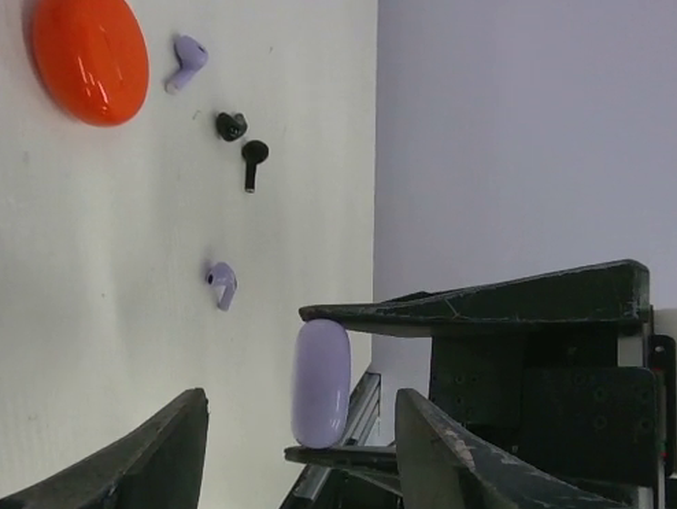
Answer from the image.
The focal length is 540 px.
After spinning the image half a turn, is the lilac earbud at <191, 51> on the right-hand side?
Answer:
yes
If you cut the picture in two and binned the half with the lilac earbud at <191, 51>, which half, left or right, did you bin?
Answer:
left
Poking the black earbud at <230, 126> so it moves toward the image's vertical centre line: left or right side?
Answer:
left
